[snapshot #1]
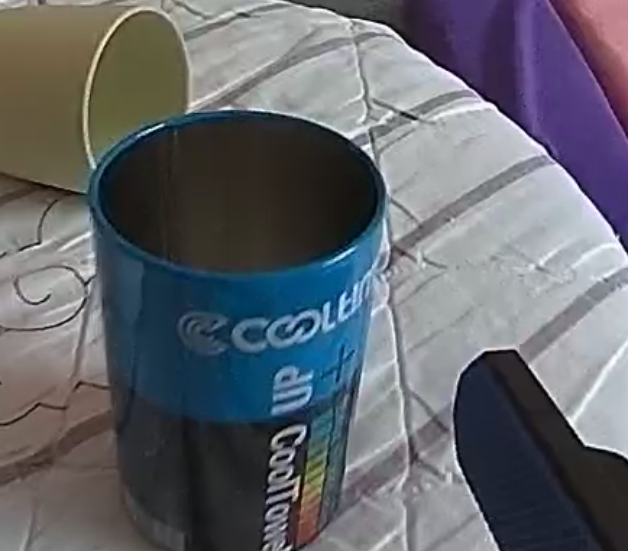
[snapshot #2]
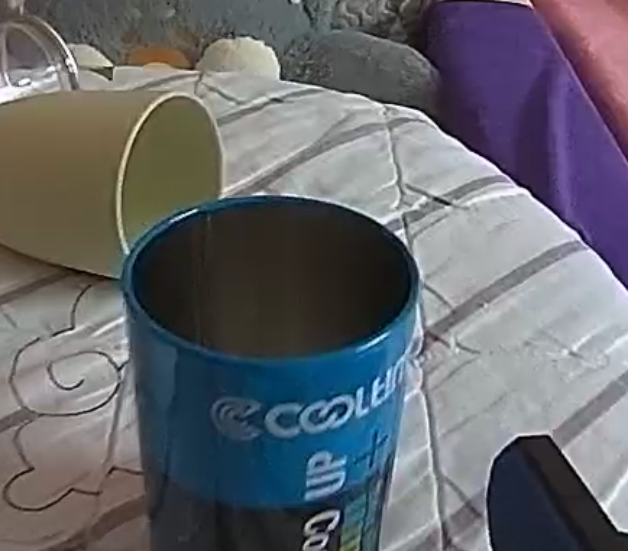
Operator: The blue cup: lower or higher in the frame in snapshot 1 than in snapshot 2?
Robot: higher
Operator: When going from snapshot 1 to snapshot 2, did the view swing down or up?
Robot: up
